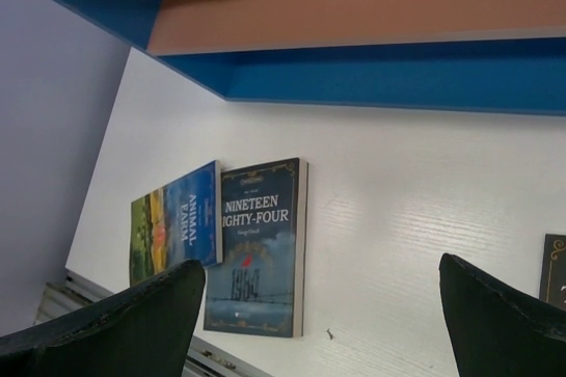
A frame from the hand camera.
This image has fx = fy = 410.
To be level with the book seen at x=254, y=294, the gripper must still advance 6.2 inches.
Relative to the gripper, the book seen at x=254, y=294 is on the left.
